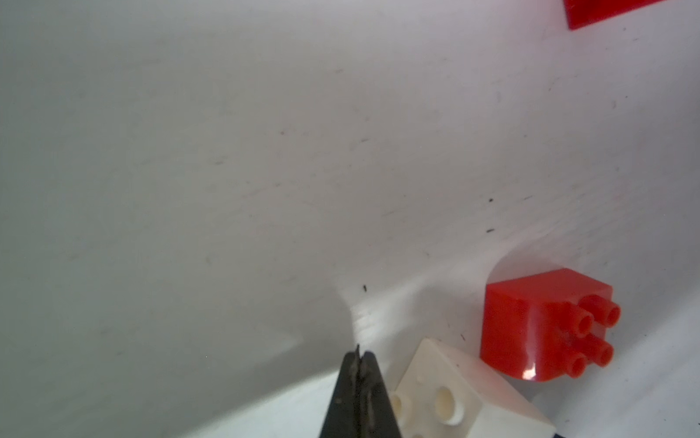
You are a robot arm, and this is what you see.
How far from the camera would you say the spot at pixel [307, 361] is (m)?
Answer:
0.102
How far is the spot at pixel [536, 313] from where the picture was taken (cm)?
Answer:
10.6
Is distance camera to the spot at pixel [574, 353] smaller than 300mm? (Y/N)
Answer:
Y
